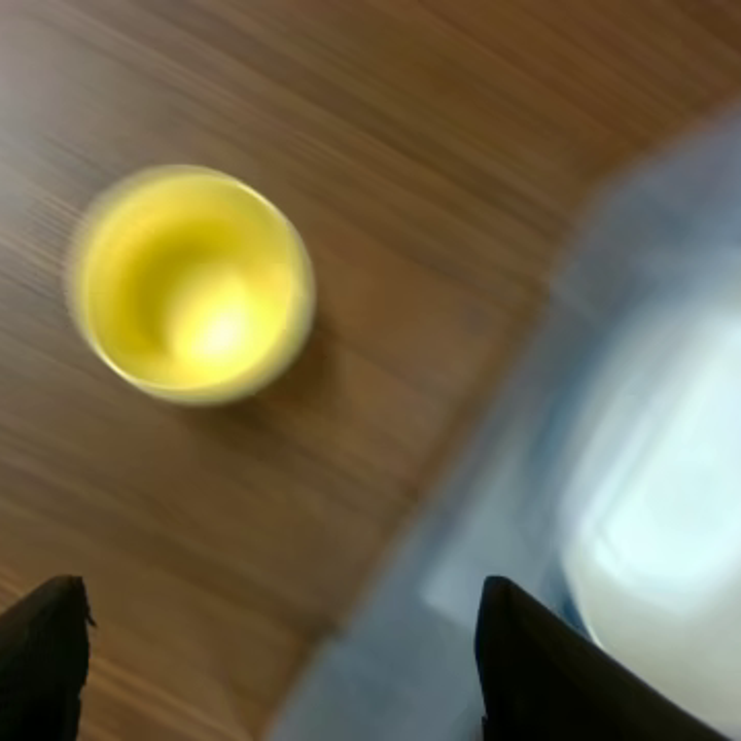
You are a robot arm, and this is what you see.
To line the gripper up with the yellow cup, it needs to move 0.045 m left.
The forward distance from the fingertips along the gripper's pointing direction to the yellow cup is 0.224 m.
